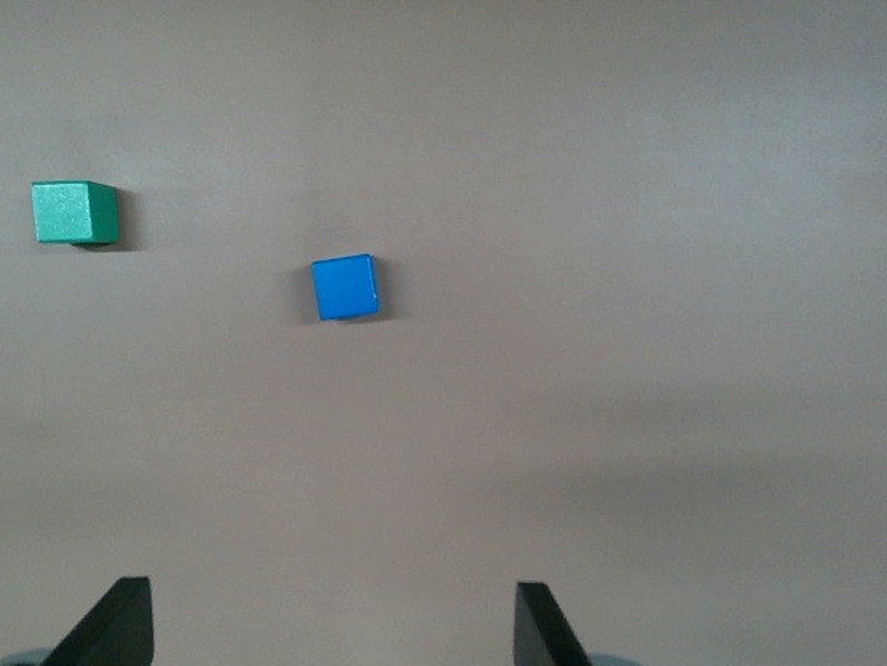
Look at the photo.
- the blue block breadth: 5.2 cm
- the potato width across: not in this picture
